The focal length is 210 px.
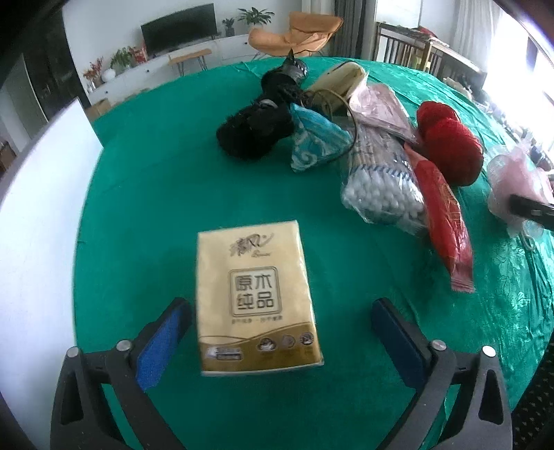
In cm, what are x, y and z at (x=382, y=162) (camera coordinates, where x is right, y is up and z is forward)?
(7.5, 5.5, 13.7)

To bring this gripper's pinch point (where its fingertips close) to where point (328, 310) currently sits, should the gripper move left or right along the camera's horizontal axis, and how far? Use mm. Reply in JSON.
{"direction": "right", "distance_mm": 28}

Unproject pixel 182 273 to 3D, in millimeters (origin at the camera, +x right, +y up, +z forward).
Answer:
(-64, -23, 128)

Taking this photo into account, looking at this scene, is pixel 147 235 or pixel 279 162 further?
pixel 279 162

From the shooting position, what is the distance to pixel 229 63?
183.5 cm

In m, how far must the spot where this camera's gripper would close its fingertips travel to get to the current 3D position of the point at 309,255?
0.030

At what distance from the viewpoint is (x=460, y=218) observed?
10.6 centimetres

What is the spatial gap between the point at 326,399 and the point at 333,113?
0.268 m

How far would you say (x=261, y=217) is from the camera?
148 mm

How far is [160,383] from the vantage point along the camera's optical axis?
0.092 meters

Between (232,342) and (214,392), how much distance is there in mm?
43

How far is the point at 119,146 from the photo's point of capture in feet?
0.711

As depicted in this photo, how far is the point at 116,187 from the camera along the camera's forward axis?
6.88 inches

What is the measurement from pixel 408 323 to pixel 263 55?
2578 millimetres

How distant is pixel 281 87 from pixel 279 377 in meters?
0.236

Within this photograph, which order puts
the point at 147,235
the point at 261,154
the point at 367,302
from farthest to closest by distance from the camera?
the point at 261,154 > the point at 147,235 > the point at 367,302

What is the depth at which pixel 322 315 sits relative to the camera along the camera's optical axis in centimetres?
11.4

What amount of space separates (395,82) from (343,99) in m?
0.303

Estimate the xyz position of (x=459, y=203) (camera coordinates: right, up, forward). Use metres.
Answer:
(0.176, 0.034, 0.153)

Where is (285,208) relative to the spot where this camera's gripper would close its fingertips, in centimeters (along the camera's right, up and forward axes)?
(0.4, 5.6, 2.1)

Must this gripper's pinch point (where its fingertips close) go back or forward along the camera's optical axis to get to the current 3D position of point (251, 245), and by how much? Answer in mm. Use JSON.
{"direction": "back", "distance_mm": 23}

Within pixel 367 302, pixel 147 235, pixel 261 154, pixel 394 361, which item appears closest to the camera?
pixel 394 361

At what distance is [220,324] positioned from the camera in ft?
0.290

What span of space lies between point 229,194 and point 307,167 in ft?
0.213

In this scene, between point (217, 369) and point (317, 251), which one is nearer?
point (217, 369)

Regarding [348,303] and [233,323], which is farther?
[348,303]

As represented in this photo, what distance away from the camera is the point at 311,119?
14.4cm
